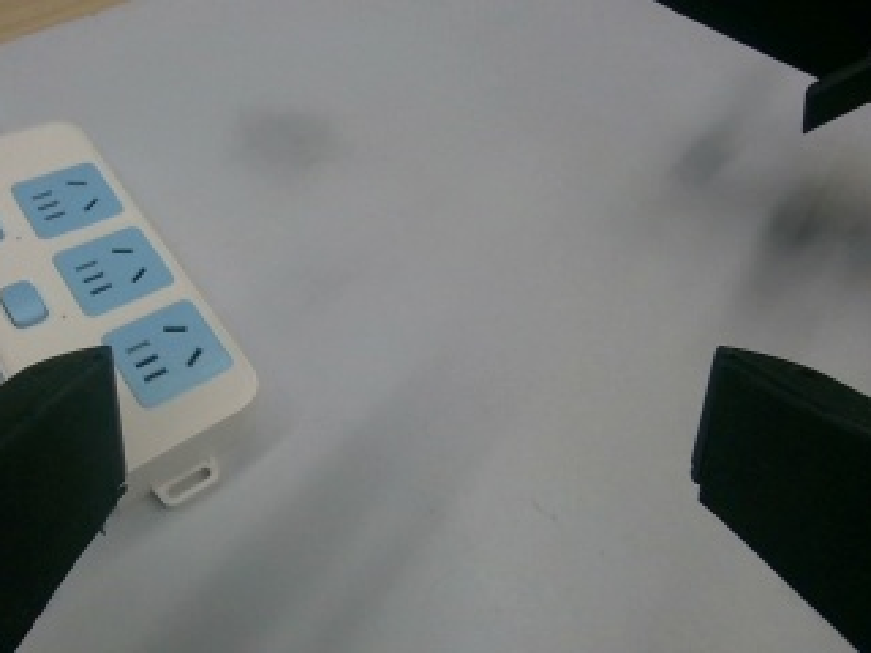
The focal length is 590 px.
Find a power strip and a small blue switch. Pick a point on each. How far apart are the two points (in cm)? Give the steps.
Power strip: pixel (72, 278), depth: about 21.4 cm
Small blue switch: pixel (28, 311), depth: about 20.2 cm
Gap in the image plane: about 1.5 cm
Depth gap = 21.4 - 20.2 = 1.2 cm
Straight-line distance = sqrt(gap in the image plane^2 + depth gap^2) = sqrt(1.5^2 + 1.2^2) = 1.9 cm
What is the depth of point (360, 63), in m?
0.376
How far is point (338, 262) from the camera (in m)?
0.281
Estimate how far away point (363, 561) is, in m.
0.206
